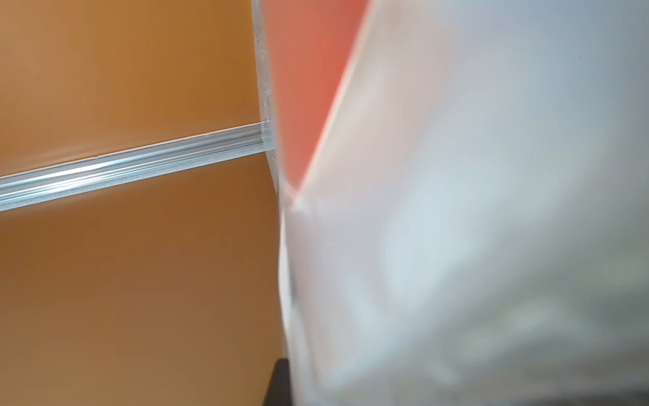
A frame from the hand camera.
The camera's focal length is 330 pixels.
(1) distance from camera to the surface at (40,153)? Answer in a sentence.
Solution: The depth at the surface at (40,153) is 21.1 inches.
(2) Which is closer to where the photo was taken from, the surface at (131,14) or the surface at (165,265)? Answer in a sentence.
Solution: From the camera's viewpoint, the closer of the surface at (131,14) and the surface at (165,265) is the surface at (131,14).
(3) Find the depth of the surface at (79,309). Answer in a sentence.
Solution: In this image, the depth of the surface at (79,309) is roughly 20.4 inches.
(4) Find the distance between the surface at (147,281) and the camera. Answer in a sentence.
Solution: The distance between the lens and the surface at (147,281) is 21.5 inches.
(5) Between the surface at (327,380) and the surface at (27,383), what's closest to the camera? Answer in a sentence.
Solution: Of the surface at (327,380) and the surface at (27,383), the one in front from the camera's view is the surface at (327,380).
